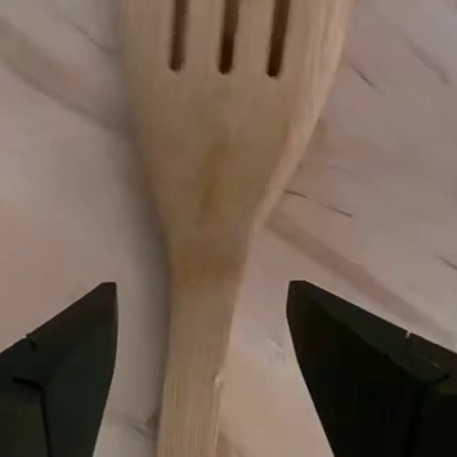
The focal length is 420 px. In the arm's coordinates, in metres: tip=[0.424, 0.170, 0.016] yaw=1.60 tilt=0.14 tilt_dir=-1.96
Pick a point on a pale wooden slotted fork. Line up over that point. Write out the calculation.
Pale wooden slotted fork: at (227, 135)
Where the gripper would land: (213, 270)
Offset right in the picture ≈ 0.002 m
Offset up in the picture ≈ 0.039 m
Picture right, in the arm's axes = (cos(yaw), sin(yaw)) = (cos(1.60), sin(1.60)) = (-0.029, 1.000)
Picture up, in the arm's axes = (-sin(yaw), cos(yaw)) = (-1.000, -0.029)
Move = offset right * picture right + offset up * picture up = 0.002 * (-0.029, 1.000) + 0.039 * (-1.000, -0.029) = (-0.039, 0.001) m
Target = tip + move = (0.424, 0.170) + (-0.039, 0.001) = (0.385, 0.171) m
Length of the move = sqrt((-0.039)^2 + 0.001^2) = 0.039 m
Lined up before the move (within 0.02 m)? 0.039 >= 0.02, so no
